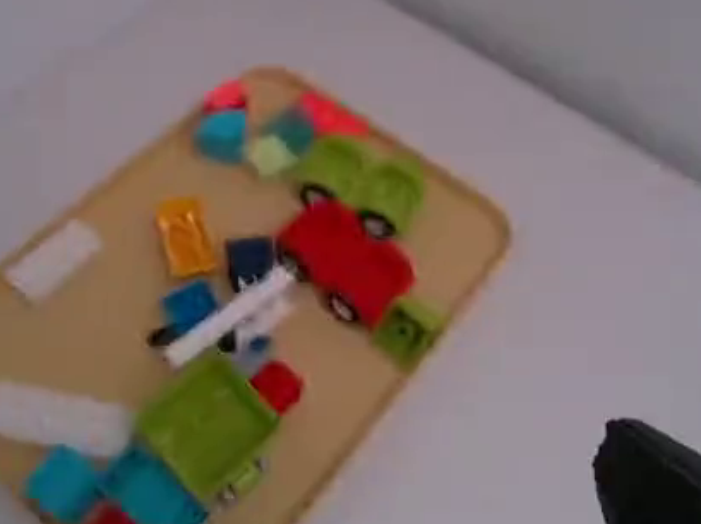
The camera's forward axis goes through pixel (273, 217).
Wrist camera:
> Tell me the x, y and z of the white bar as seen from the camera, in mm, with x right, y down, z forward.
(-27, 64, 422)
